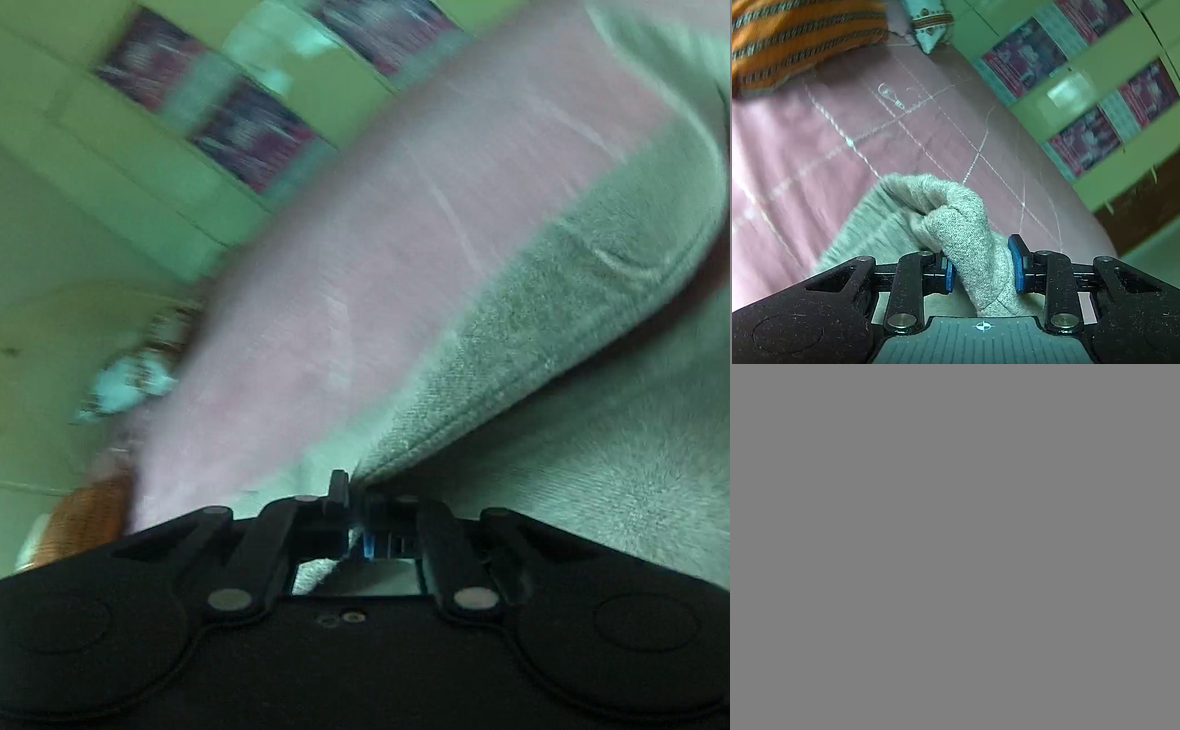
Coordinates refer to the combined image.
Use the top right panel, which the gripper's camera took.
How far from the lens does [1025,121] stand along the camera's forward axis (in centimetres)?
190.1

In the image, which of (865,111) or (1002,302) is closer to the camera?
(1002,302)

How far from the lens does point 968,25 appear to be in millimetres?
1636

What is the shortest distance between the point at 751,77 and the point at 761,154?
7.4cm

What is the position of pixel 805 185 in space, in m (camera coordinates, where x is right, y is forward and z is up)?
(-0.126, 0.210, -0.003)

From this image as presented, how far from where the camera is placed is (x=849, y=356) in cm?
5.0

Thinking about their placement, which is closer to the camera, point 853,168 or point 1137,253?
point 853,168

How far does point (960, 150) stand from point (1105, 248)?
100.4 cm

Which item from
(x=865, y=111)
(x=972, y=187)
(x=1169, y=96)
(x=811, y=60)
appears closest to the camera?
(x=811, y=60)

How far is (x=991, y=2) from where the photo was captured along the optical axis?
1547mm

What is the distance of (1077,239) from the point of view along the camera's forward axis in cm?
80.0

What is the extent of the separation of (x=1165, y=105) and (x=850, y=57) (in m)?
2.217

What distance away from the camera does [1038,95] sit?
71.16 inches

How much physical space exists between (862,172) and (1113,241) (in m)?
3.316

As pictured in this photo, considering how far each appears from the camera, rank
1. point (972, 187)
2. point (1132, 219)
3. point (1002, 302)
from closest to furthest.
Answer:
point (1002, 302) < point (972, 187) < point (1132, 219)

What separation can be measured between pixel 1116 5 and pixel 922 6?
5.123 ft

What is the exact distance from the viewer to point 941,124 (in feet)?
1.674

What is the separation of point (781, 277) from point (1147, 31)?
2250 mm

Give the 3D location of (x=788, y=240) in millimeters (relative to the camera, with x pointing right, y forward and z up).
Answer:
(-118, 169, -41)

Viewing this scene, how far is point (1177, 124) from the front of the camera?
170.4 cm

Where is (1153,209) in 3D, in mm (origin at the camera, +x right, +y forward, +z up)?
(2233, 2617, -325)

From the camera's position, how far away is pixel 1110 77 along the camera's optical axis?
1.656 meters

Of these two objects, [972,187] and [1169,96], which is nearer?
[972,187]
